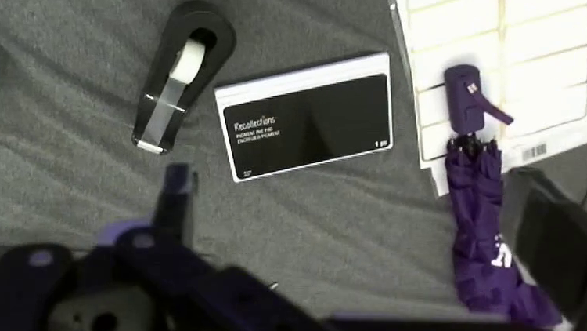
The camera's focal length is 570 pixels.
camera range to pixel (277, 262): 31.1in
pixel (391, 242) or pixel (548, 24) farther away: Pixel (391, 242)
deeper of pixel (510, 5) and pixel (459, 252): Pixel (459, 252)
